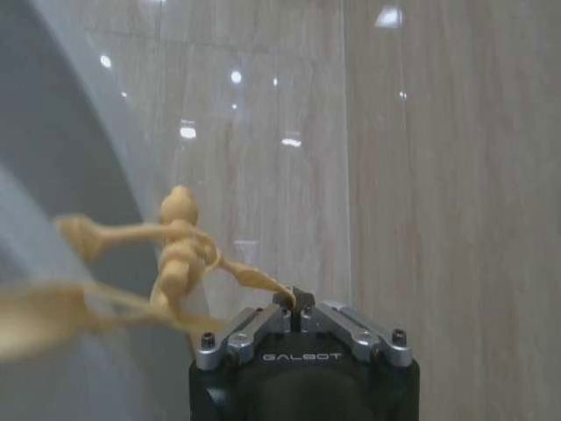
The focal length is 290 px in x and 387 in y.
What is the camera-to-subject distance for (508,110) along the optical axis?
0.334 m

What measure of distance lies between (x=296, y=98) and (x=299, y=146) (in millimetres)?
100

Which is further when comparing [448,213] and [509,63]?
[448,213]

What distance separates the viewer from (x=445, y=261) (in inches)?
16.68

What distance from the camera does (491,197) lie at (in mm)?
353

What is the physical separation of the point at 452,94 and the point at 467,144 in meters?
0.071

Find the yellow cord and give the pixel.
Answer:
(180, 251)

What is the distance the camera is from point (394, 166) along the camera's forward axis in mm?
571

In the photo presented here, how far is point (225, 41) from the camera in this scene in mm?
722

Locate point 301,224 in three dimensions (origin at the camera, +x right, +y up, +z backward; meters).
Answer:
(0.042, -0.016, -0.669)

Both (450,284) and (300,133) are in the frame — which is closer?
(450,284)

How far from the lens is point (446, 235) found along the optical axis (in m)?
0.424

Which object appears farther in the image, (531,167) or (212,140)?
(212,140)

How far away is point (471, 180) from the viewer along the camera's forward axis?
0.384m

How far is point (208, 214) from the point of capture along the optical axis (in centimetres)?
64.0

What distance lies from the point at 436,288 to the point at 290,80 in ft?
1.658

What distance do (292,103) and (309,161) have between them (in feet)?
0.408

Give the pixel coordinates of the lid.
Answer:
(53,167)

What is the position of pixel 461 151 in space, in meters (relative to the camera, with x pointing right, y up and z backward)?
(0.253, 0.068, -0.404)
